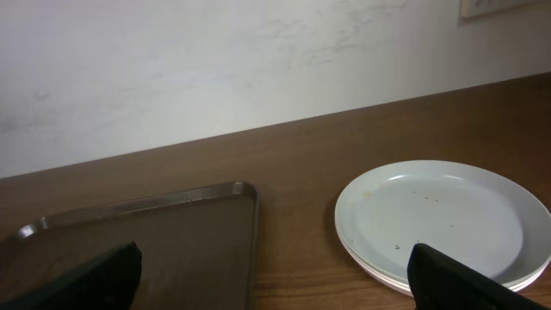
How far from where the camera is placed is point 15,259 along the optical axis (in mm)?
405

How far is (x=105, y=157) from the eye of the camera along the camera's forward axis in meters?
0.682

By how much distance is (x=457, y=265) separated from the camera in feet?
0.246

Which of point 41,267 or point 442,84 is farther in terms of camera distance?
point 442,84

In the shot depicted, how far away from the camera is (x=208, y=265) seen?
0.316 meters

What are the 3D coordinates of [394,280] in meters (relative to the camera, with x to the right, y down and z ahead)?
(0.103, 0.106, 0.234)

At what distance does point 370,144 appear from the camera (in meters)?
0.468

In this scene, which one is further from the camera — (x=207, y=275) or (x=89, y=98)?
(x=89, y=98)

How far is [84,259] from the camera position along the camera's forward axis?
37.2 cm

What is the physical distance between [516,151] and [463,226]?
7.02 inches

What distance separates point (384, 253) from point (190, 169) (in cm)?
37.7

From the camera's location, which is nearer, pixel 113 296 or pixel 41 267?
pixel 113 296

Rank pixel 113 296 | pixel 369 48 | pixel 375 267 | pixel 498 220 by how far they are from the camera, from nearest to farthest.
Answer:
1. pixel 113 296
2. pixel 375 267
3. pixel 498 220
4. pixel 369 48

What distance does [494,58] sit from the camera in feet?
1.800

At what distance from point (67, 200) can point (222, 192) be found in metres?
0.337

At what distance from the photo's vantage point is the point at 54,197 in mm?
554

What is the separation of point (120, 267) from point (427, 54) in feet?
2.057

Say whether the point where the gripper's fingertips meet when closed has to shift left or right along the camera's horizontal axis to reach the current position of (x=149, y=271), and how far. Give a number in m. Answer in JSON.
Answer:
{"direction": "left", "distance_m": 0.146}

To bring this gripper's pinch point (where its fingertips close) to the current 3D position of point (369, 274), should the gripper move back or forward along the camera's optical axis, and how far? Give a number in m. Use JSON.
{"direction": "forward", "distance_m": 0.171}

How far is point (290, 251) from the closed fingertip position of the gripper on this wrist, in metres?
0.227

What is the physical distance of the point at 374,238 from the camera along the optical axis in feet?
0.963

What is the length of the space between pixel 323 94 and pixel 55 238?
21.21 inches

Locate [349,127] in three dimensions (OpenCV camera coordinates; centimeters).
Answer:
(14.8, -5.2, 53.8)

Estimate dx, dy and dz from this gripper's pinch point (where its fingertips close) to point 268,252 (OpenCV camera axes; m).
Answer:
(-0.005, 0.077, 0.221)

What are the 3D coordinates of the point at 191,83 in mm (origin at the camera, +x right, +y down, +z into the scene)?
(-171, -149, 587)

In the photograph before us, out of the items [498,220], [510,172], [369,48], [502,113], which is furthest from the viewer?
[369,48]

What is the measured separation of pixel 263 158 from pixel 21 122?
0.586 m
